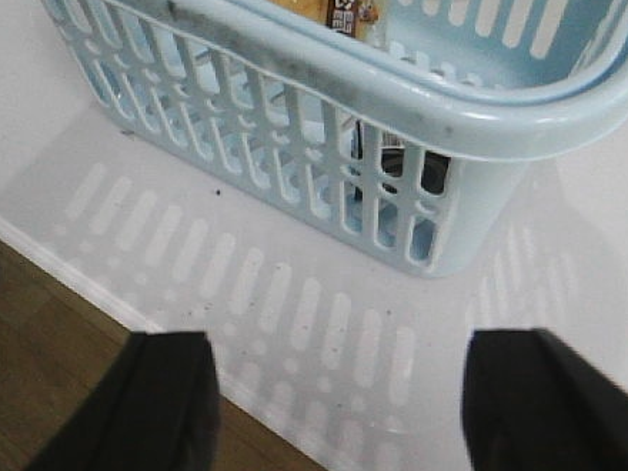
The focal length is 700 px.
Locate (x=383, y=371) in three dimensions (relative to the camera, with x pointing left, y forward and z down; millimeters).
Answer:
(-36, 372, 71)

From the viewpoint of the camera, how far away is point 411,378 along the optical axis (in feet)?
1.215

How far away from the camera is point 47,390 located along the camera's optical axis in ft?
3.944

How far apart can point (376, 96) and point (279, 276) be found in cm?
19.0

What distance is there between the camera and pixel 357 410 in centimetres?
36.3

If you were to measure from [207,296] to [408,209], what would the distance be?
134 mm

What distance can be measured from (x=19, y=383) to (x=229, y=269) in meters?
0.950

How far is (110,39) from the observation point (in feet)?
1.147

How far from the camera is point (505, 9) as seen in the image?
0.424 metres

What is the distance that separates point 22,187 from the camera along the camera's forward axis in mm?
430

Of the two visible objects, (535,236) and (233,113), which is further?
(535,236)

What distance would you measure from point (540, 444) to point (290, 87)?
0.212m

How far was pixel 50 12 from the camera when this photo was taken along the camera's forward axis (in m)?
0.352

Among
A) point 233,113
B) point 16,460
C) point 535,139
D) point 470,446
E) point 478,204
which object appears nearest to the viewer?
point 470,446

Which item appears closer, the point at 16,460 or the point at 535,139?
the point at 535,139

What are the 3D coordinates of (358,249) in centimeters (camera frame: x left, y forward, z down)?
(-2.6, 40.5, 0.8)

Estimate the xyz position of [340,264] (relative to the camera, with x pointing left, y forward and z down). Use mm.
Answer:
(-15, 402, 17)

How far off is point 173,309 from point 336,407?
104 millimetres

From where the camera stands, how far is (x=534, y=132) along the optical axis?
0.719 ft

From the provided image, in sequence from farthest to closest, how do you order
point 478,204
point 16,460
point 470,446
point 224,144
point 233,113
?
1. point 16,460
2. point 224,144
3. point 233,113
4. point 478,204
5. point 470,446

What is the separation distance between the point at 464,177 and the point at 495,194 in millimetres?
29

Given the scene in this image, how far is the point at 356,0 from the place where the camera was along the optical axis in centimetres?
40.6

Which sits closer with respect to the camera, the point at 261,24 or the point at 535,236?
the point at 261,24
